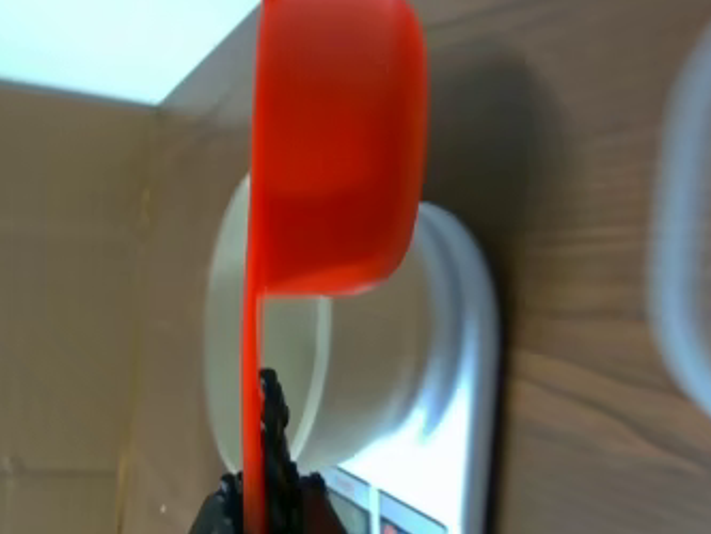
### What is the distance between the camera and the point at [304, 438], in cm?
29.6 cm.

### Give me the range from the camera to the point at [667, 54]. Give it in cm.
28.9 cm.

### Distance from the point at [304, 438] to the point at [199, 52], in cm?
67.6 cm.

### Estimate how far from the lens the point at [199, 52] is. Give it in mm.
854 mm.

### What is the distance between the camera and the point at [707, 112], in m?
0.190 m.

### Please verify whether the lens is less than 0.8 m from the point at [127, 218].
No.

